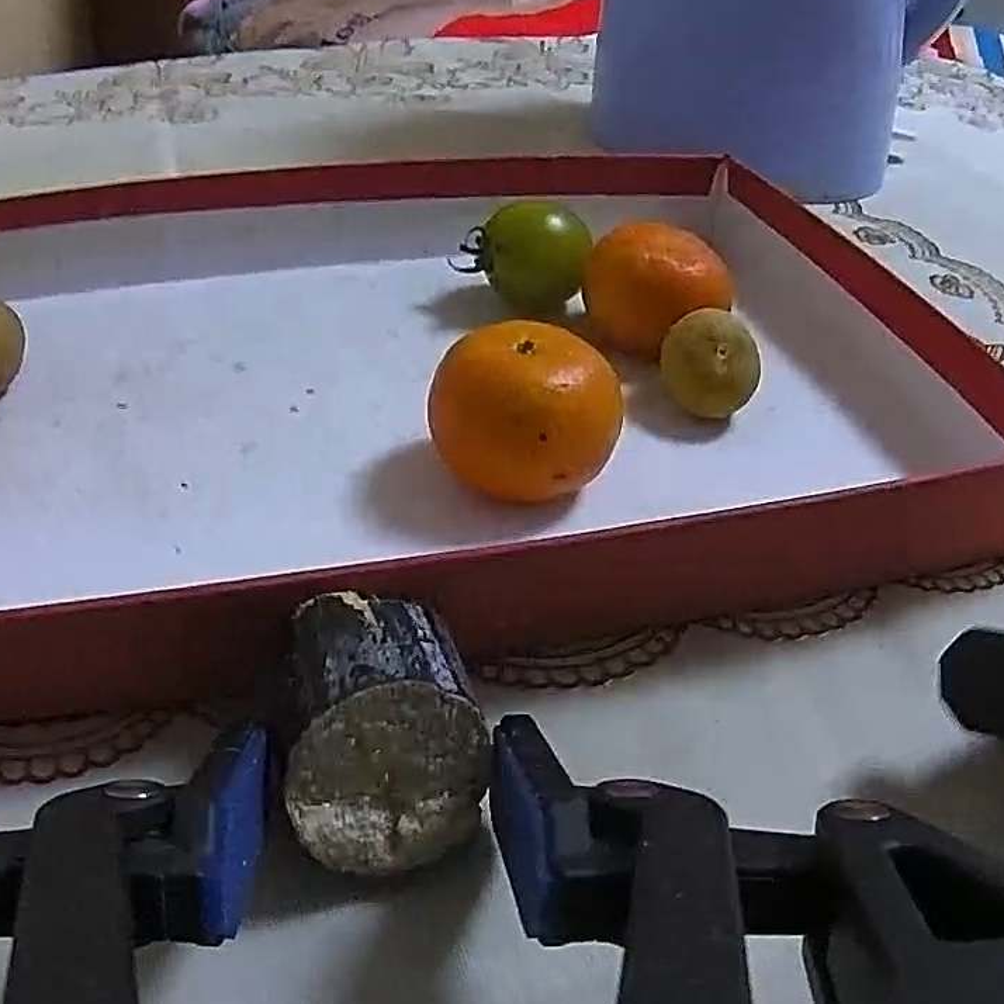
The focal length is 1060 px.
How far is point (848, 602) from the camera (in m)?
0.214
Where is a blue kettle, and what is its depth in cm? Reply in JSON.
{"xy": [760, 28], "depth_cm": 39.4}
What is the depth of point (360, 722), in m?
0.140
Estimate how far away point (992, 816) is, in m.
0.166
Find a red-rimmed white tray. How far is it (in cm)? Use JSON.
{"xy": [206, 447], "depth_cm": 25.7}
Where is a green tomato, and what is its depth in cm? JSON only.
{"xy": [533, 245], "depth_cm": 29.9}
